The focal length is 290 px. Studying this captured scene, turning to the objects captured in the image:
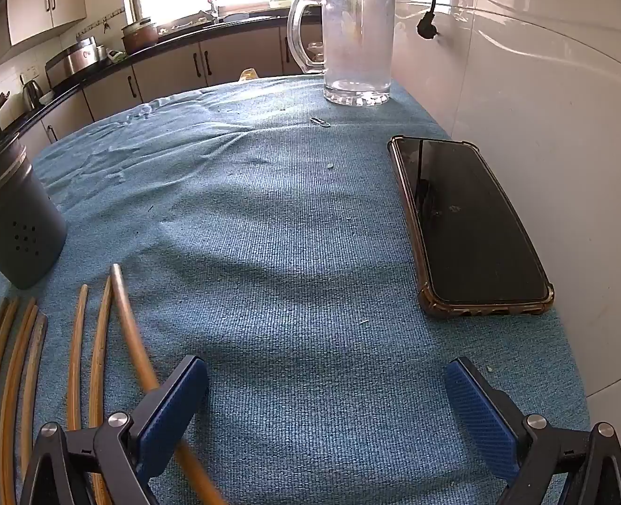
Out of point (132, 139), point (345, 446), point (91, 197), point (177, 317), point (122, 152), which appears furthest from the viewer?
point (132, 139)

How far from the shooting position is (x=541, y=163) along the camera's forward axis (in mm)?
226

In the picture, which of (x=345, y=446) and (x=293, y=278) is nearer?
(x=345, y=446)

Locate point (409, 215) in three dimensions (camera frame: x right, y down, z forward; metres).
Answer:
(0.057, -0.022, 0.160)

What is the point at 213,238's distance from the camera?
0.162 meters

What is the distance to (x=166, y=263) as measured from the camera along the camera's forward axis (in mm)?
151

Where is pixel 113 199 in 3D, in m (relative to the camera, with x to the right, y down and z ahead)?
(-0.170, -0.049, 0.203)

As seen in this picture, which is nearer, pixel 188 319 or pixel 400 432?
pixel 400 432

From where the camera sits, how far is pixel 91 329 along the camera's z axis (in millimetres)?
125

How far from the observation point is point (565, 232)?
201mm

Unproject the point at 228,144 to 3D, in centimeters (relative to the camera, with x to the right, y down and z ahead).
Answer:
(-7.2, -9.6, 23.5)

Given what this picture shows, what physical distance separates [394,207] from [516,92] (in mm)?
262

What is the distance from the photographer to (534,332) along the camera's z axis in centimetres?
10.9

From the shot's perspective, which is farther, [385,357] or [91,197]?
[91,197]

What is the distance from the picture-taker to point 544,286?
0.115m

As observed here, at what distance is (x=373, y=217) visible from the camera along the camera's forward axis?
6.58 inches

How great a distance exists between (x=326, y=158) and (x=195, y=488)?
0.710ft

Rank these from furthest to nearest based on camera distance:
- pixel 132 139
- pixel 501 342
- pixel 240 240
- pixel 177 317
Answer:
pixel 132 139, pixel 240 240, pixel 177 317, pixel 501 342

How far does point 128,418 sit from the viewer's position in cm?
6.3

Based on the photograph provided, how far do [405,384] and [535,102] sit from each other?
1.057ft

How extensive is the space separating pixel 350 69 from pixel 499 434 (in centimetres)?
33.2

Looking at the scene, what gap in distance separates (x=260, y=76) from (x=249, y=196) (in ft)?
4.128

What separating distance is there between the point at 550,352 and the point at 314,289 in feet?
0.416
